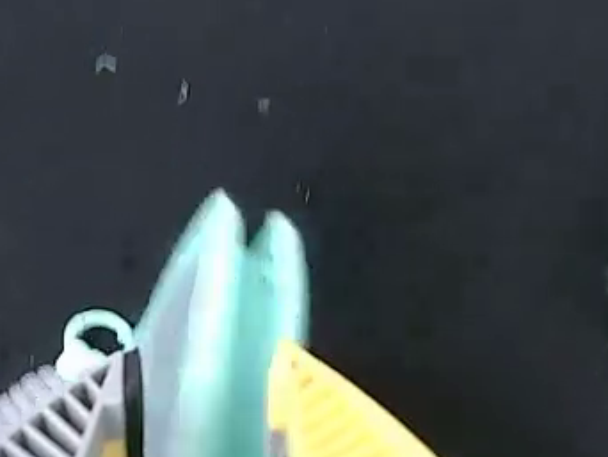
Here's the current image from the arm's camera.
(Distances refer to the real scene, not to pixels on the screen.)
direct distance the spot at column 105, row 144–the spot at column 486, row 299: 17 cm
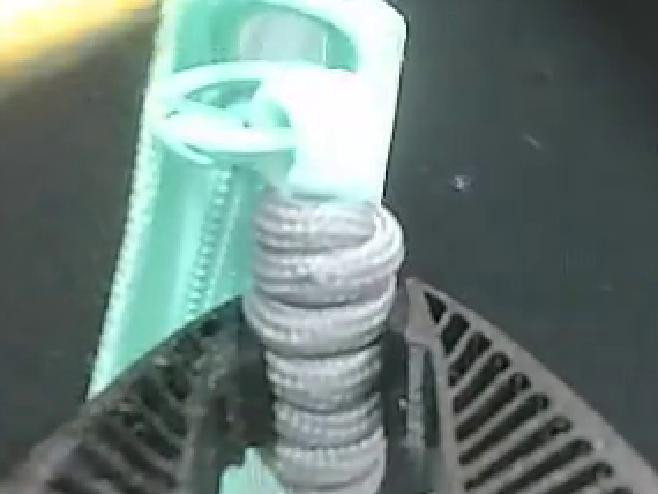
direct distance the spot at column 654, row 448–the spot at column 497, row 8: 17 cm
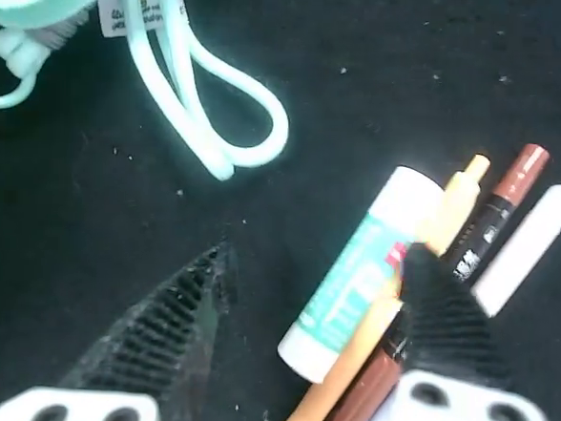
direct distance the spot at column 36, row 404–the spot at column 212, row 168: 8 cm
